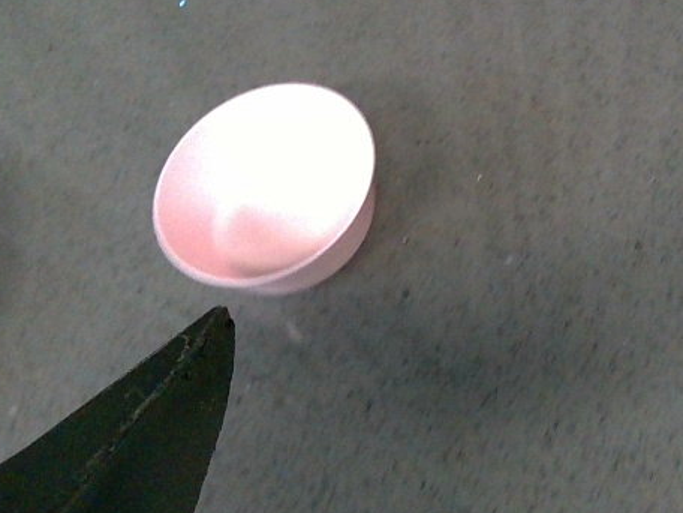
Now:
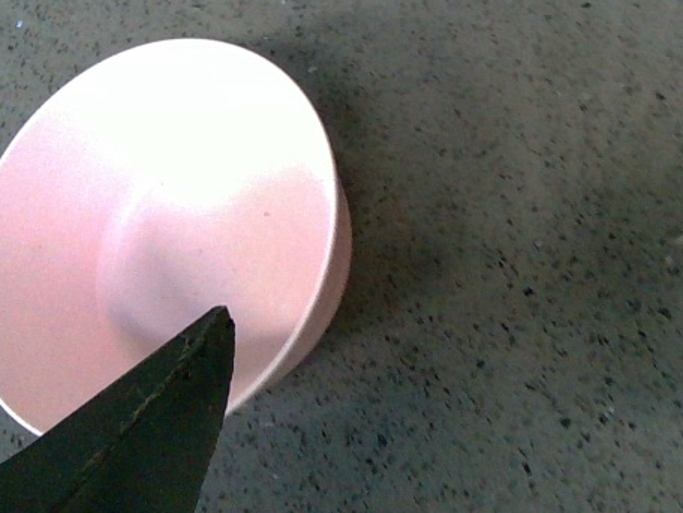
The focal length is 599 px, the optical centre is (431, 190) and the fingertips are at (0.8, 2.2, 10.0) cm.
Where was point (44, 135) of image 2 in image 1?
[195, 144]
